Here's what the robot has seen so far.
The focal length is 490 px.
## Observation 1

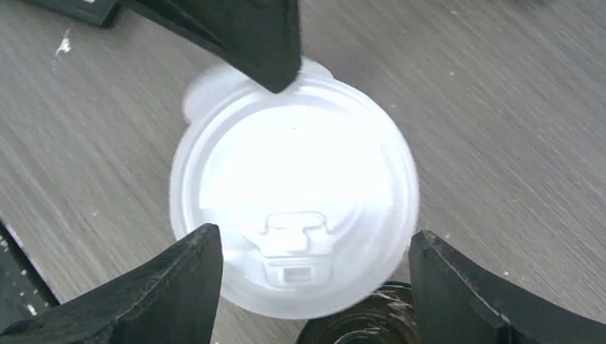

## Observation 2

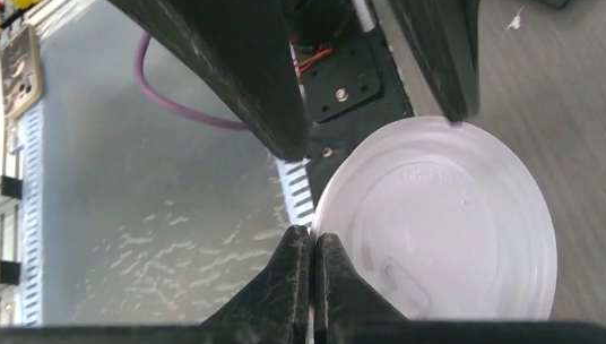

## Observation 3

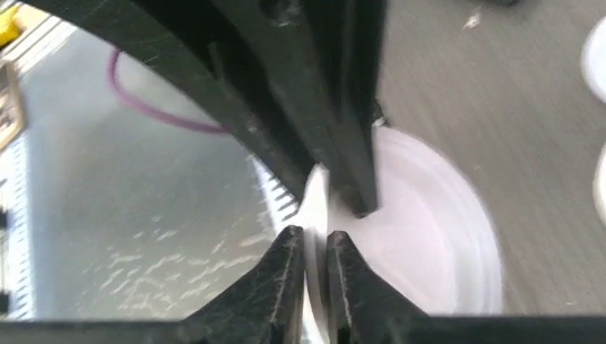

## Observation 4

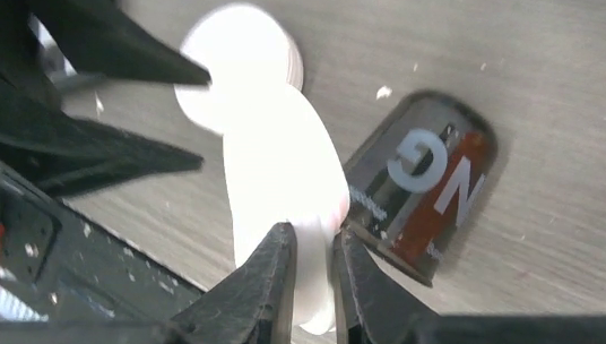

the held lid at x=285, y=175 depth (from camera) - 6 inches
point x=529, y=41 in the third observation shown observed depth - 15 inches
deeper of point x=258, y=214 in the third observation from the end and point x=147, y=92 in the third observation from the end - point x=147, y=92 in the third observation from the end
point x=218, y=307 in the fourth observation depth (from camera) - 3 inches
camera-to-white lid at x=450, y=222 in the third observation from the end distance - 6 inches
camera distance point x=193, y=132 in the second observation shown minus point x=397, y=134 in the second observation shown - 15 inches
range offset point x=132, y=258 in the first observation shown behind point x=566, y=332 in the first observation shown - 10 inches
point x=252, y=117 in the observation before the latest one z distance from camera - 6 inches
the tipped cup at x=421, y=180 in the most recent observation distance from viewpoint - 10 inches
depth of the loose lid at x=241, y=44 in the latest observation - 14 inches
